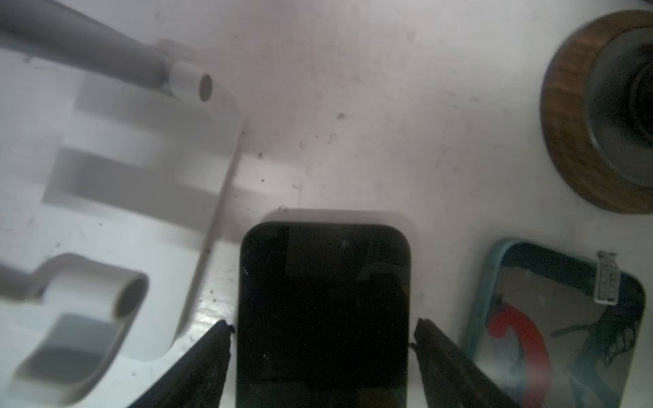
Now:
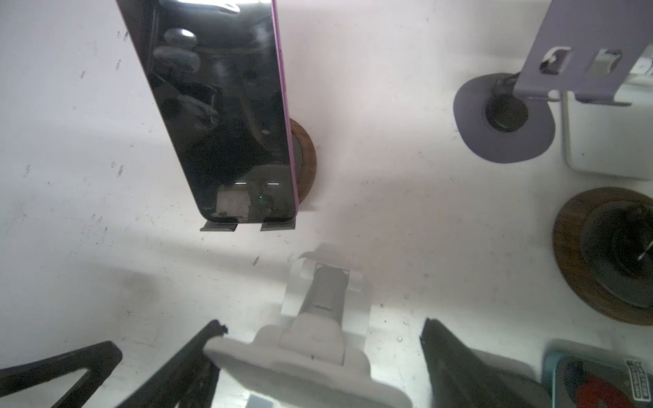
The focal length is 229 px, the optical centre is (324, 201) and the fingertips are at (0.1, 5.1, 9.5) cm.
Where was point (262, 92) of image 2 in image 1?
out of view
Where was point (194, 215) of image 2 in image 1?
out of view
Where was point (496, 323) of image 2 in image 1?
[433, 197]
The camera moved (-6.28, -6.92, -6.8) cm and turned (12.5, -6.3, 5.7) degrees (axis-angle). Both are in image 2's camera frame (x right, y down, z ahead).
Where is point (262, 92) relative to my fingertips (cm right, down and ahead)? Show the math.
Match in image 1: out of view, so can't triangulate
Depth by eye ≈ 12.1 cm
Right of the camera ≈ -3.3 cm
Down from the camera ≈ -5.4 cm
From the fingertips = (right, down, depth) - fingertips = (-3.3, -5.4, 12.1) - (0.1, 5.1, 9.5) = (-3.4, -10.5, 2.6) cm
Is that point where the fingertips would close? no
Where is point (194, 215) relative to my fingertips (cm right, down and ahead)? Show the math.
Match in image 1: out of view, so can't triangulate
Depth by eye ≈ 20.4 cm
Right of the camera = (x - centre x) × depth / focal length = (194 - 324) × 20.4 / 229 = -11.6 cm
Down from the camera = (y - centre y) × depth / focal length = (215 - 201) × 20.4 / 229 = 1.2 cm
From the fingertips = (right, down, depth) - fingertips = (-11.6, 1.2, 20.4) - (0.1, 5.1, 9.5) = (-11.7, -3.9, 10.9) cm
Is that point where the fingertips would close? no
